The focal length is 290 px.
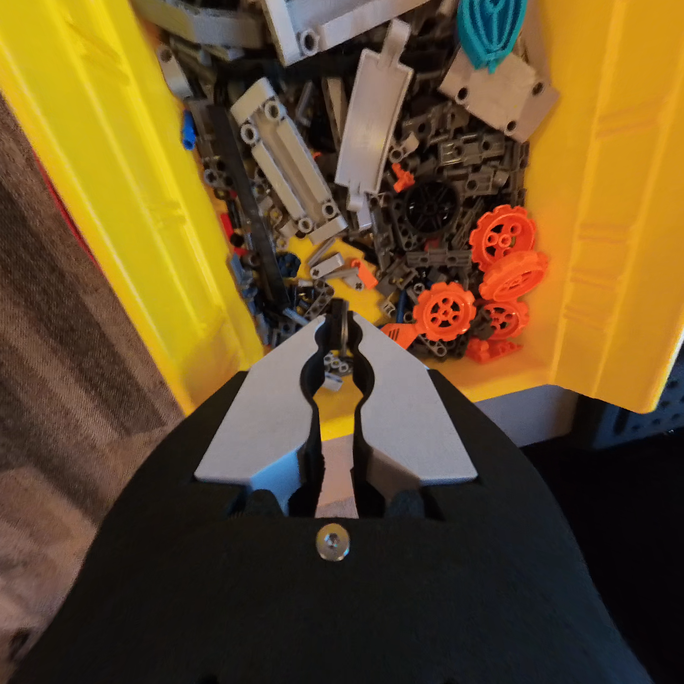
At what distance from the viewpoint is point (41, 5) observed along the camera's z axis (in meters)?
0.072

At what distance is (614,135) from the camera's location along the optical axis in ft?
0.420

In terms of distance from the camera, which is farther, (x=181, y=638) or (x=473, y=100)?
(x=473, y=100)

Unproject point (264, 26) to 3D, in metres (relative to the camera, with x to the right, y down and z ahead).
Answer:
(-0.032, -0.130, 0.118)

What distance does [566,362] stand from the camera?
185mm

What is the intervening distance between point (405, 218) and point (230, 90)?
0.105 meters

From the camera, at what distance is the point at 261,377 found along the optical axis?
0.306 ft

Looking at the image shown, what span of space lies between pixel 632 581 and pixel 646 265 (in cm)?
25.5

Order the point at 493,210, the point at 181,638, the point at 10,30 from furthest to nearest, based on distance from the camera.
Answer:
the point at 493,210, the point at 10,30, the point at 181,638

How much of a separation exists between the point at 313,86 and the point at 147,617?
0.188 meters

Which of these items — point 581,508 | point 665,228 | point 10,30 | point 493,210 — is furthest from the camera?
point 581,508

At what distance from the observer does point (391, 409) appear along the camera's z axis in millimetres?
81

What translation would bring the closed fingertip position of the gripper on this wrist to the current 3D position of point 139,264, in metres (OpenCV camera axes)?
(-0.063, -0.010, -0.062)

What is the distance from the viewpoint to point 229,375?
137mm

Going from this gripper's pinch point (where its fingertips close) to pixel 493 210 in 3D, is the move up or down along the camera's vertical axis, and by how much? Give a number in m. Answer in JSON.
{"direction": "up", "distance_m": 0.066}

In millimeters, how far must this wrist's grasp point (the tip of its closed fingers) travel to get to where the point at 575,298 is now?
137

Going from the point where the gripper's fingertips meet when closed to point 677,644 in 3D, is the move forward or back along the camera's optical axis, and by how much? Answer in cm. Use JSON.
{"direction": "forward", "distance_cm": 4.0}

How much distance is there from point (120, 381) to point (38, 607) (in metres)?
1.392

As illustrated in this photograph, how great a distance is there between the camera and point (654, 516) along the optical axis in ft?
0.794

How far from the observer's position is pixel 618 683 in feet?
0.127

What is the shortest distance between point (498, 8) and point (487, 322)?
0.508 feet

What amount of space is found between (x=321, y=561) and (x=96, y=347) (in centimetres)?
113.4

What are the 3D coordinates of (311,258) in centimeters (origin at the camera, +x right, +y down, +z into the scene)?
(-1.9, -5.3, 18.2)

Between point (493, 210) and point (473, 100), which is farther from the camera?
point (493, 210)

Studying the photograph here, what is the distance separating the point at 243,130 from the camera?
5.42 inches

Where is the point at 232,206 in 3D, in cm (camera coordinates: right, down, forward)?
(-6.2, -7.7, 16.2)

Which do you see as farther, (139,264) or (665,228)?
(665,228)
